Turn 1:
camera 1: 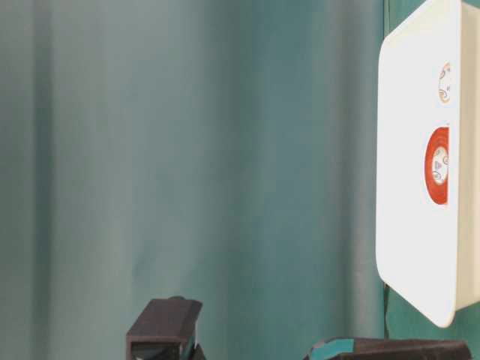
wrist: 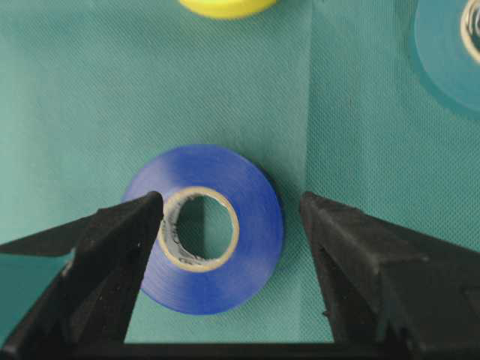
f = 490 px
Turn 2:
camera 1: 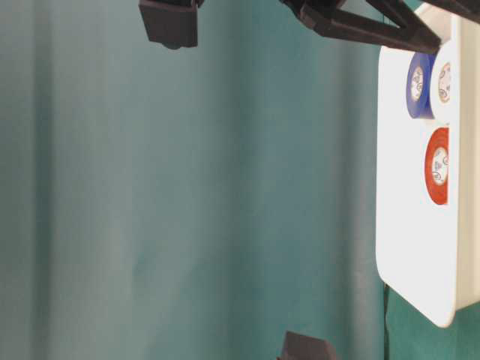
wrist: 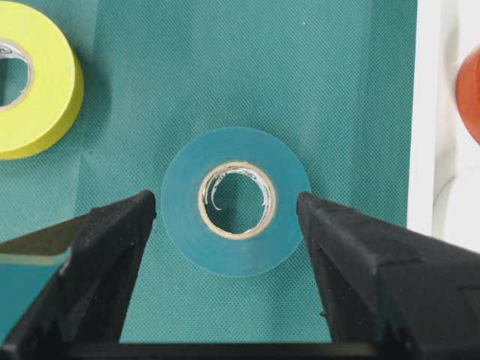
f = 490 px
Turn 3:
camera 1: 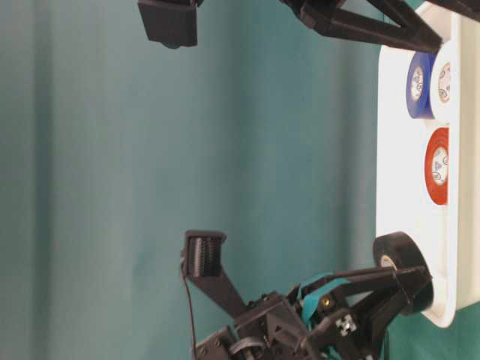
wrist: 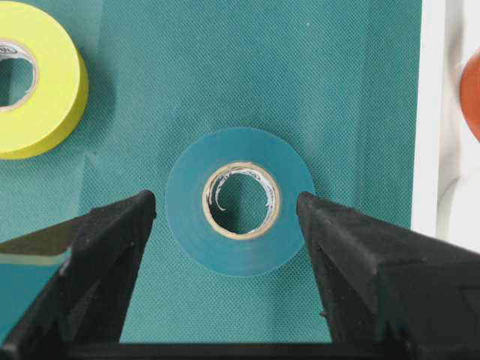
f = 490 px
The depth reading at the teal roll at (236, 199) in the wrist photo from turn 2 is 24.5cm.
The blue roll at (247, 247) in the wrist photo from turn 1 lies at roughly 19.8cm from the camera.
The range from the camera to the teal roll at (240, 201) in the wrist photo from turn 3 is 24.6cm.
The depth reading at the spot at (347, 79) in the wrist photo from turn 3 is 26.0cm.
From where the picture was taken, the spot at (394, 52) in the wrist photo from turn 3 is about 26.4cm away.
